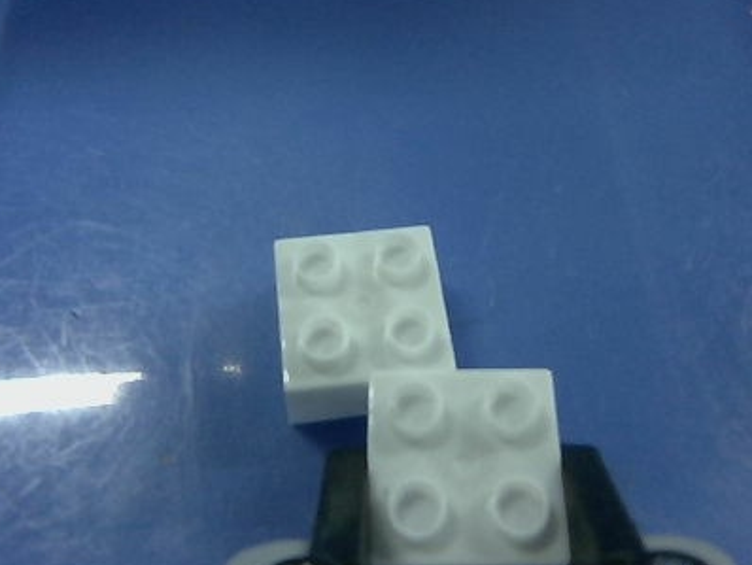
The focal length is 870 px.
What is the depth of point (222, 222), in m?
0.20
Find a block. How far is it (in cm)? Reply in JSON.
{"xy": [465, 497], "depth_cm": 13.9}
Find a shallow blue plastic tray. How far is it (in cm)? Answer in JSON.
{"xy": [667, 53], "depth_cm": 23.7}
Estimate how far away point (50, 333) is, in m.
0.18
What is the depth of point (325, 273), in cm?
17.1
